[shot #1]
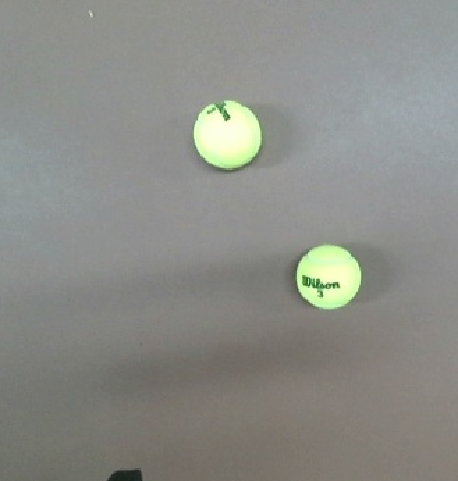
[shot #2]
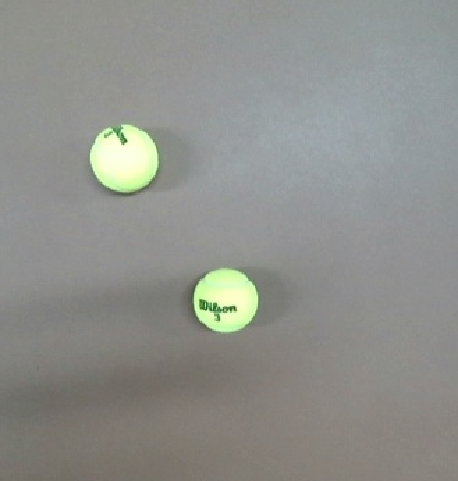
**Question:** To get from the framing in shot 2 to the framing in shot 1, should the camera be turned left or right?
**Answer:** left

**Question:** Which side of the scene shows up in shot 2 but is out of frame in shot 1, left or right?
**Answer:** right

